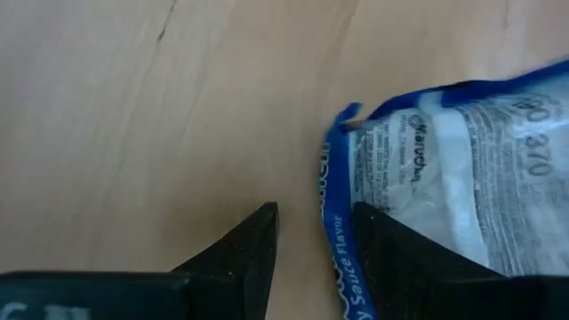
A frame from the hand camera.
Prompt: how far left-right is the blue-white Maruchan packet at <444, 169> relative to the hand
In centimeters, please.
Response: 4.1 cm to the right, roughly.

